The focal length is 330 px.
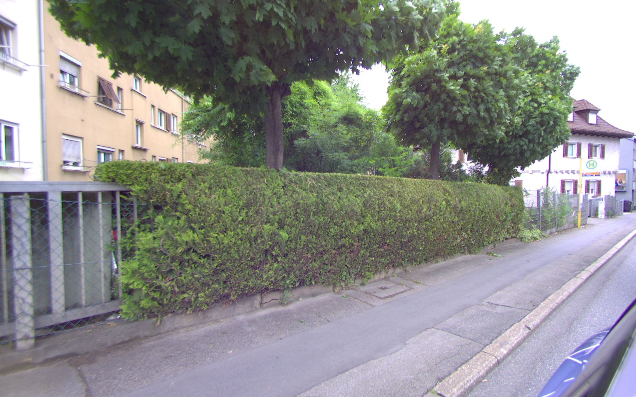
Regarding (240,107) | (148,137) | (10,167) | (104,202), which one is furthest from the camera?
(148,137)

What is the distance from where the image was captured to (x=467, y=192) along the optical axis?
7.09 metres

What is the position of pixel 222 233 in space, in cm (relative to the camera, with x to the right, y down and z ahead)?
(-91, 37, 330)

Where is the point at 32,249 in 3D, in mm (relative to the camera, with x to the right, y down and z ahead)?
(-2249, 422, 2630)

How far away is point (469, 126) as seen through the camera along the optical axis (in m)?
6.70

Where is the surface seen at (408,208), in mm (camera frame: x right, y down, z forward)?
(1597, 218, 5523)

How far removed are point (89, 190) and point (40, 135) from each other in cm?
1121

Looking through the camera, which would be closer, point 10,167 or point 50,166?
point 10,167

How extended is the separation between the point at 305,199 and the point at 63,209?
2371 millimetres

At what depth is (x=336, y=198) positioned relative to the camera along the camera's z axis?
4.42m

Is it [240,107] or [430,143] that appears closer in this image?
[240,107]

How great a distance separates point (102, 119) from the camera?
14659mm

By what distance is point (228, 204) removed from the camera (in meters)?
3.34

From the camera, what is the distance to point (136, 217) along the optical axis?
120 inches

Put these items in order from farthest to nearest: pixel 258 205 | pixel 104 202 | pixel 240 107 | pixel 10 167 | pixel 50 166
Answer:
pixel 50 166 > pixel 10 167 > pixel 240 107 > pixel 258 205 > pixel 104 202

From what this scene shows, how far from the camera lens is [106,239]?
9.65 feet

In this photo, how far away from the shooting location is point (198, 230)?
3131 mm

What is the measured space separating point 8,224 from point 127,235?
0.80 meters

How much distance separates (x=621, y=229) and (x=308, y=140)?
602 inches

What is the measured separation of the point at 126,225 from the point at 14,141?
1051 cm

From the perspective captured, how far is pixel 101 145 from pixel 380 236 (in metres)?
14.4

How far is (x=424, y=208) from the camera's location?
5828 millimetres

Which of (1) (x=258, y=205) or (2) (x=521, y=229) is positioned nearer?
(1) (x=258, y=205)
